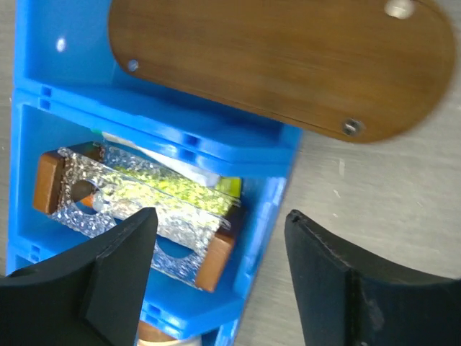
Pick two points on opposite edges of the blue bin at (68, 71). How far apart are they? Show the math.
Real size ≈ 24.5 cm
Opposite edges: (16, 21), (293, 151)
Size in pixels = √((293 − 16)² + (151 − 21)²) = 306 px
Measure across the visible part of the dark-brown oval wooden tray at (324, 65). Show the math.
Real size ≈ 26.7 cm
Opposite edges: (125, 71), (452, 71)
Size in pixels = 452 − 125 = 327 px
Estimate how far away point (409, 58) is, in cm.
19.4
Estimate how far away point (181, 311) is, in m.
0.27
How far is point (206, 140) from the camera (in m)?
0.21
